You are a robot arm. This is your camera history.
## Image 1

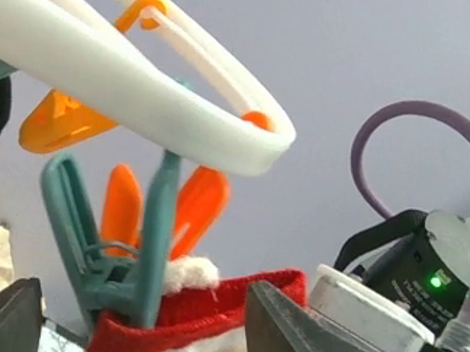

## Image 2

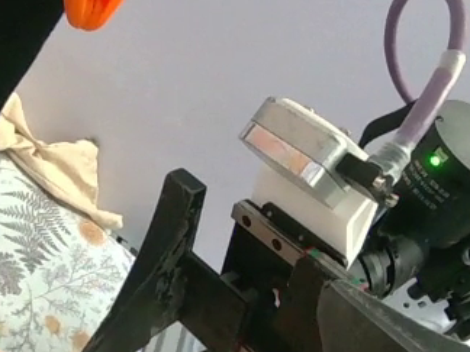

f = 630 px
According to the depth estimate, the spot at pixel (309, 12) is 75.9 cm from the camera.
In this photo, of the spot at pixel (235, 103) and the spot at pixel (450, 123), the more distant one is the spot at pixel (235, 103).
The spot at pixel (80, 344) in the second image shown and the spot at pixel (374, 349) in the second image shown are 58.8 cm apart.
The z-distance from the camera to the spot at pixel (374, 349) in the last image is 11.5 cm.
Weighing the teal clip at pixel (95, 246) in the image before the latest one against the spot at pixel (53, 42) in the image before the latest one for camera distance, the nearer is the spot at pixel (53, 42) in the image before the latest one.
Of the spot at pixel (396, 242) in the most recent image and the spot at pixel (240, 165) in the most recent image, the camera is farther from the spot at pixel (240, 165) in the most recent image.
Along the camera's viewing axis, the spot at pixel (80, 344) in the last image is 65.0 cm out.
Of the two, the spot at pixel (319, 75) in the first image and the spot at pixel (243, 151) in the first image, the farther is the spot at pixel (319, 75) in the first image.
